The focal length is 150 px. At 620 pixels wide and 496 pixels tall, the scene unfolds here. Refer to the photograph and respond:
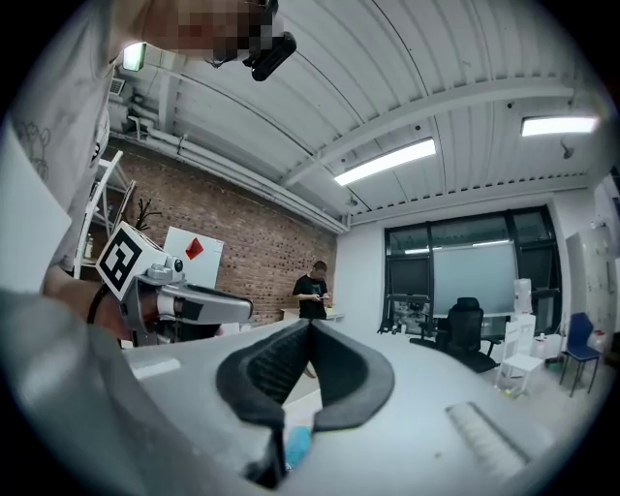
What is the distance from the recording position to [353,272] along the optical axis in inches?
126.99

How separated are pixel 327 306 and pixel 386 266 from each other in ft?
4.980

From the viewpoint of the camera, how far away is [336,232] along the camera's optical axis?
11.593 feet

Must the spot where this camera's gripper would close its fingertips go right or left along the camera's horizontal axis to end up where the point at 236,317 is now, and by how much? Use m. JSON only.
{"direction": "left", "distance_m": 0.083}

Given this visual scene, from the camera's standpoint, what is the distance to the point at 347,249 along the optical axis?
11.390 ft

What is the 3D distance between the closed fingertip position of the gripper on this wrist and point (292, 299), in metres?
2.681

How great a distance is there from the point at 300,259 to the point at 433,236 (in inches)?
109.06

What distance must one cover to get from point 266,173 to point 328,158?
3.861ft

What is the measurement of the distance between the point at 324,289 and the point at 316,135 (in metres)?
2.088

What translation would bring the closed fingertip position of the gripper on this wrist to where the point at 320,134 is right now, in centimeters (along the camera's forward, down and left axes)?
(138.3, -141.6, -10.7)

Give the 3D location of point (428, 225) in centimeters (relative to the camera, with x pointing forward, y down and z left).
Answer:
(253.6, -46.5, -242.6)

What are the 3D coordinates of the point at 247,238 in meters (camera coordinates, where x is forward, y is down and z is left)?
(2.113, -0.134, 0.981)

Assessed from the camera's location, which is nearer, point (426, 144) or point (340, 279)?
point (426, 144)

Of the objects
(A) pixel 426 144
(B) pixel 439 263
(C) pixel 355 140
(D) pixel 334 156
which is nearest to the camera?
(A) pixel 426 144

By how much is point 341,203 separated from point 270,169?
159.7 centimetres

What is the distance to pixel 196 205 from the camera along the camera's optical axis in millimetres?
1601

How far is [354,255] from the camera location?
332.1cm

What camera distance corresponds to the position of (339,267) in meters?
3.494

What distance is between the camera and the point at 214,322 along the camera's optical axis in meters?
0.136

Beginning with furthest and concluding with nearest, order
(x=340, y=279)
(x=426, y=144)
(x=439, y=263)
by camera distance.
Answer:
(x=340, y=279) > (x=439, y=263) > (x=426, y=144)

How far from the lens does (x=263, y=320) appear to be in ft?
7.066

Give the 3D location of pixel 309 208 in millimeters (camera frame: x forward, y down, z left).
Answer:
(2581, -702, 42)

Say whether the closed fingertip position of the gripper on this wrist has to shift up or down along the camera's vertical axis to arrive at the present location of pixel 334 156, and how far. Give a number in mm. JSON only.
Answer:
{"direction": "up", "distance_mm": 1158}

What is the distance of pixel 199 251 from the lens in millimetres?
1145

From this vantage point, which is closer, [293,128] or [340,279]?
[293,128]

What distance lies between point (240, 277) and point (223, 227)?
768 mm

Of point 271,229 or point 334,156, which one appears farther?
point 271,229
